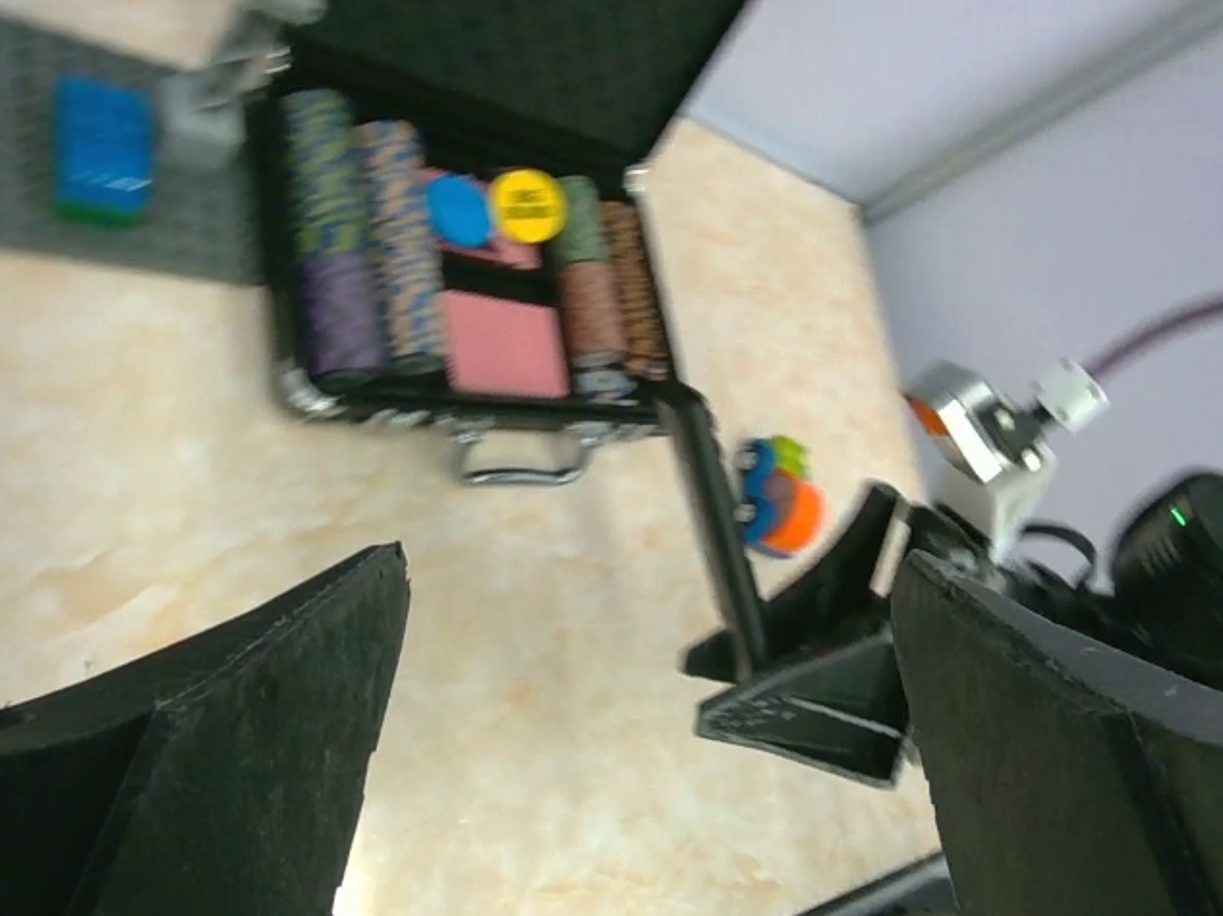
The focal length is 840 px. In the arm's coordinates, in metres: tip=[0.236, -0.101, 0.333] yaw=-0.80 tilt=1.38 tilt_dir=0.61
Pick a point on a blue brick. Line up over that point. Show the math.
Blue brick: pixel (101, 114)
Where the gripper would land: (168, 747)
Offset right in the picture ≈ -0.106 m
Offset up in the picture ≈ 0.267 m
Picture right, in the arm's axes = (cos(yaw), sin(yaw)) = (cos(-0.80), sin(-0.80)) = (0.697, -0.717)
Picture up, in the arm's axes = (-sin(yaw), cos(yaw)) = (0.717, 0.697)
Move = offset right · picture right + offset up · picture up = -0.106 · (0.697, -0.717) + 0.267 · (0.717, 0.697) = (0.118, 0.262) m
Target = tip + move = (0.236, -0.101) + (0.118, 0.262) = (0.354, 0.161) m
Length of the move = √(0.118² + 0.262²) = 0.287 m
Lined up to begin with (within 0.02 m)? 0.287 ≥ 0.02, so no
